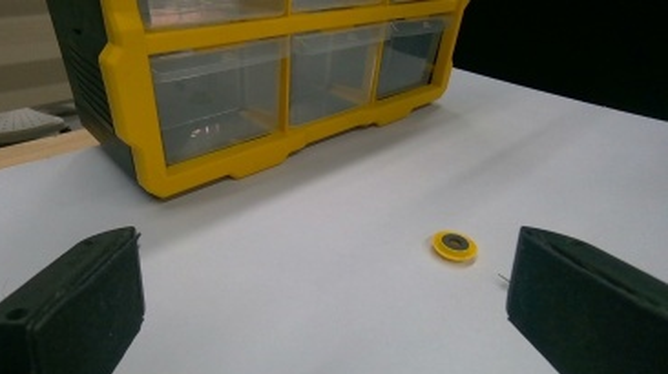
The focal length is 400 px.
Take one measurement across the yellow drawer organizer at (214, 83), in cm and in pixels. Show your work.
Actual size ≈ 38.9 cm
Opposite edges: (75, 98), (435, 98)
Size in the image = 435 - 75 = 360 px
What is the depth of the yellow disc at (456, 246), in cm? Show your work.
Actual size ≈ 2.7 cm
Opposite edges: (432, 241), (475, 251)
Size in the image = √((475 - 432)² + (251 - 241)²) = 44 px
Distance = focal length × actual size / size in the image = 400 × 2.7 / 44 = 24.5 cm
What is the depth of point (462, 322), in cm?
21.9
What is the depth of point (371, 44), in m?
0.38
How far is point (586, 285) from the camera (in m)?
0.07
